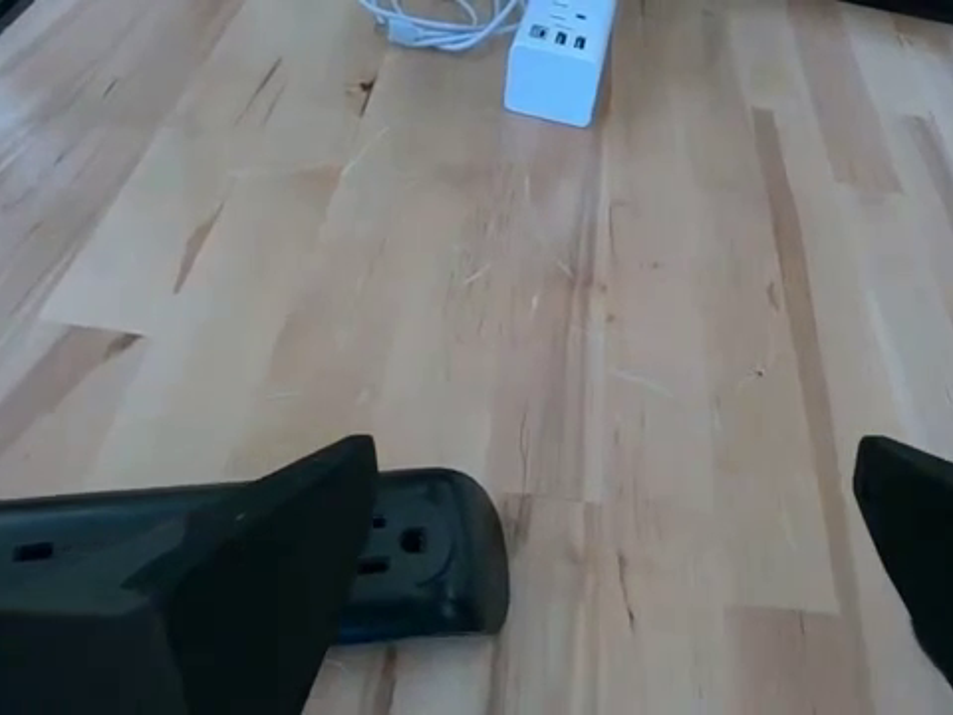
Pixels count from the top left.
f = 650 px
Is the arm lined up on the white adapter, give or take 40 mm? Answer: no
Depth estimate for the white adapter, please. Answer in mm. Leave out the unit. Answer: 325
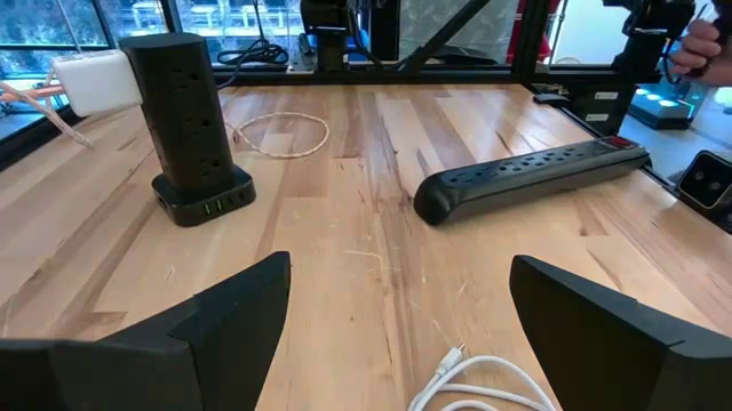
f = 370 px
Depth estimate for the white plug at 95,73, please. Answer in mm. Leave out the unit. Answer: 276
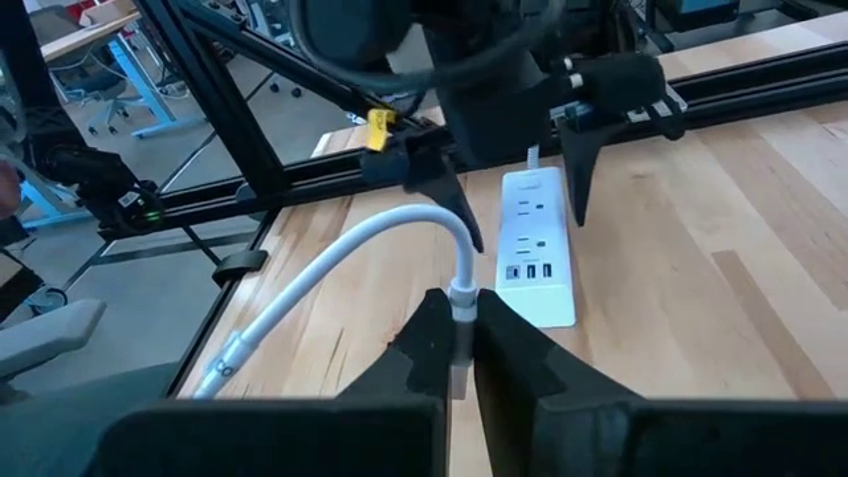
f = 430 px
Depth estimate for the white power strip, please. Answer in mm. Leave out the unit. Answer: 282
